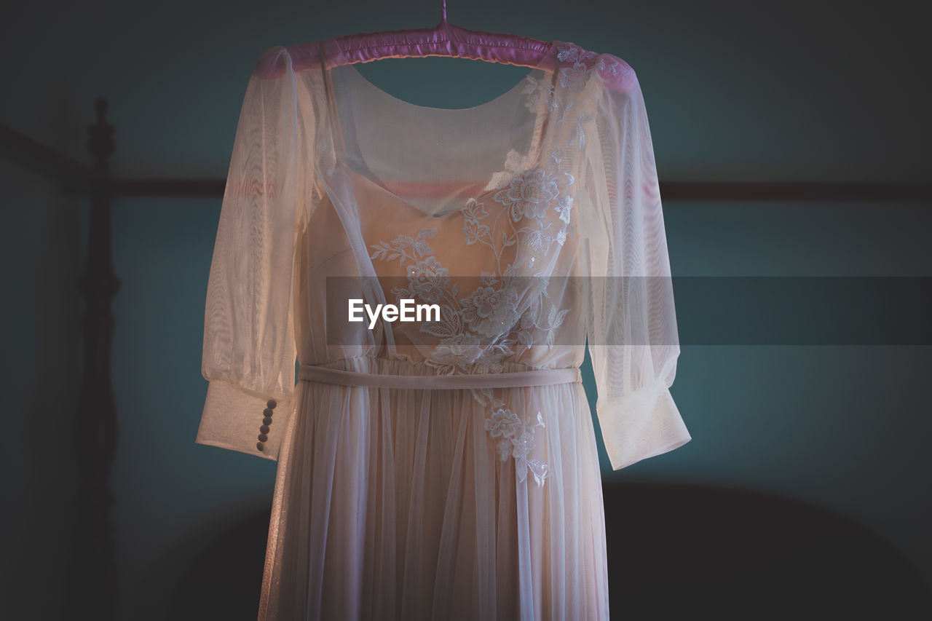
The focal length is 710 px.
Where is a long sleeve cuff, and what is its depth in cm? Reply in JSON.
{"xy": [641, 425], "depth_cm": 89.3}
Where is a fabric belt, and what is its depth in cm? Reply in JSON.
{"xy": [438, 378], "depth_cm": 84.3}
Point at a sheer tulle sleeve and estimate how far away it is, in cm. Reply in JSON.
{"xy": [630, 279], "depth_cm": 88.8}
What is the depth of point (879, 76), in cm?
125.8
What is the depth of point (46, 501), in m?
1.232
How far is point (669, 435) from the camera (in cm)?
88.3
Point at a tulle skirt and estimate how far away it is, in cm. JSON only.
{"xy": [435, 509], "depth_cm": 84.9}
